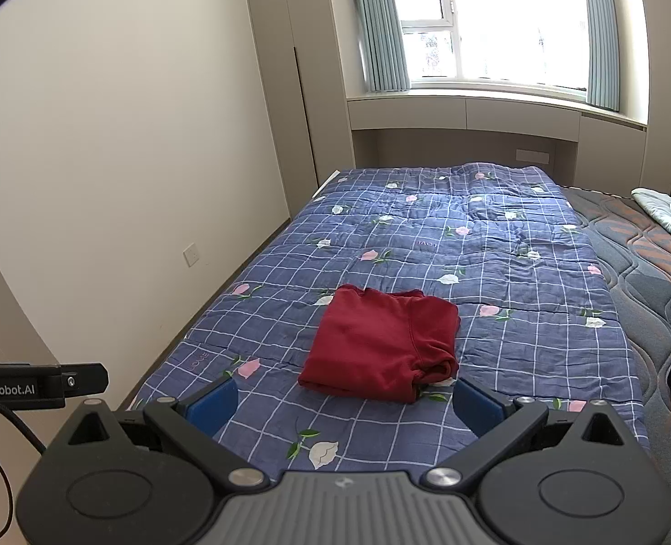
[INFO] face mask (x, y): not visible
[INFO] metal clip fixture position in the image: no metal clip fixture visible
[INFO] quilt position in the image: (433, 256)
